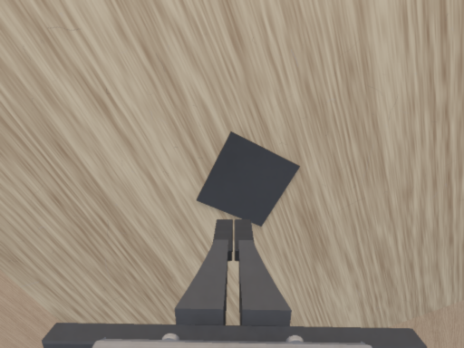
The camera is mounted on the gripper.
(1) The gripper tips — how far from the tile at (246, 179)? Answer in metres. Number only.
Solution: 0.090
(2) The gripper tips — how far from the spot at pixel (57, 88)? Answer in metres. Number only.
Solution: 0.187
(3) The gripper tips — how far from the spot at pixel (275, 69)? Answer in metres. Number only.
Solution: 0.141
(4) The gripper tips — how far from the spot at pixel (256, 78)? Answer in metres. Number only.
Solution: 0.131
